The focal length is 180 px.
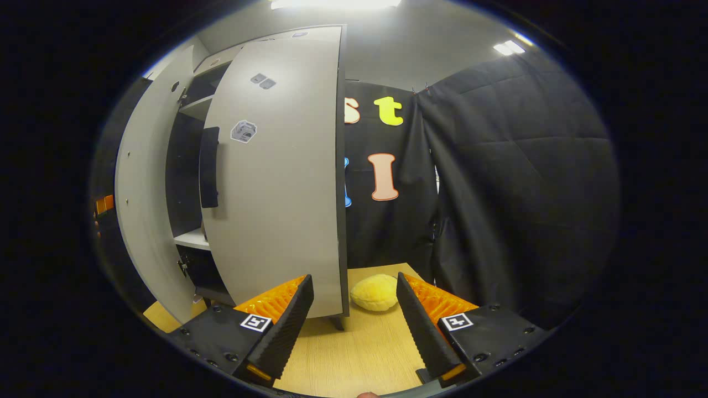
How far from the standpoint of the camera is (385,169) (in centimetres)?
102.6

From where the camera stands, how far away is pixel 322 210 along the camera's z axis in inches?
11.48

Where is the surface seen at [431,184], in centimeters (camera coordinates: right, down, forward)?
(45.4, -12.5, 98.2)

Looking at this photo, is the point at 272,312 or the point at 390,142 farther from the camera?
the point at 390,142

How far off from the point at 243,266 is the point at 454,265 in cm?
94.9

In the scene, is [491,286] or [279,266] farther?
[491,286]

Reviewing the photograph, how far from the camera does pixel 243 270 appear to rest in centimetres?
25.2

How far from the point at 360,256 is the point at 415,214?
0.436 m

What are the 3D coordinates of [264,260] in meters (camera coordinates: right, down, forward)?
(-0.158, 0.113, 0.265)

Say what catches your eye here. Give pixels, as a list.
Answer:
- shoe cabinet (190, 165)
- table (359, 354)

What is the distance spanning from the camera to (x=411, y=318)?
0.294ft

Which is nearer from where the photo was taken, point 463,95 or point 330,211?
point 330,211

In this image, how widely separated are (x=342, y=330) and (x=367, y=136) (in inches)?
42.60

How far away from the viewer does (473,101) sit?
1.967ft

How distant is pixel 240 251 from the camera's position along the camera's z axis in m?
0.248

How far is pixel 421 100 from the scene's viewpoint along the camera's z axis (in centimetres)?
100.3

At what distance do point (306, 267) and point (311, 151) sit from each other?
0.750 ft

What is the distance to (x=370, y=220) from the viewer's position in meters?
1.021
